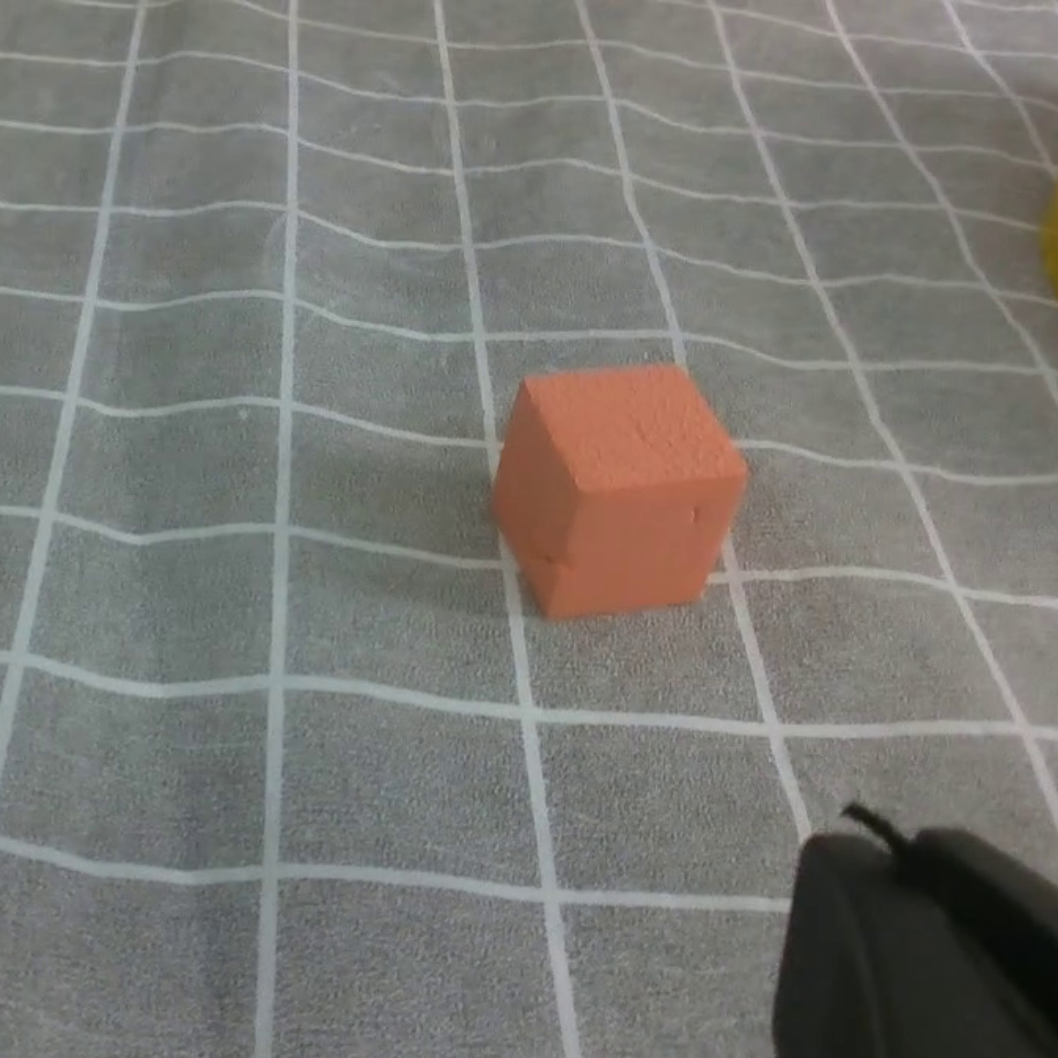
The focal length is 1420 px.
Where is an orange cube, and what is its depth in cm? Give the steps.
Location: (624, 469)
Edge pixels: (493, 502), (745, 477)
Size in the image = √((745 − 493)² + (502 − 477)²) = 253 px
True size ≈ 5.2 cm
Distance from the camera = focal length × true size ÷ size in the image = 1420 × 5.2 ÷ 253 = 29.2 cm
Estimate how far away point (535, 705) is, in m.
0.27
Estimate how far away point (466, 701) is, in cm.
26.7
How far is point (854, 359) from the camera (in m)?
0.36
